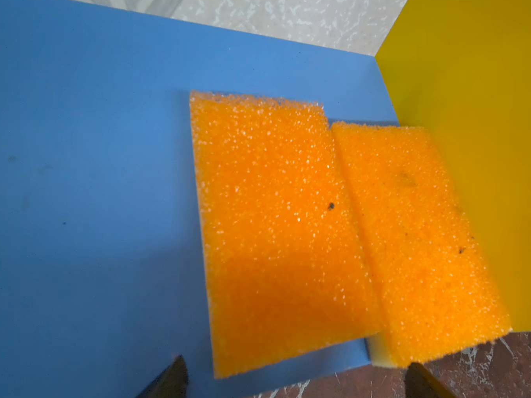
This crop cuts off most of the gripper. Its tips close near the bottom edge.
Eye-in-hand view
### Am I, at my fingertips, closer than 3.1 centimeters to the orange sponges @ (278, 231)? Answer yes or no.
no

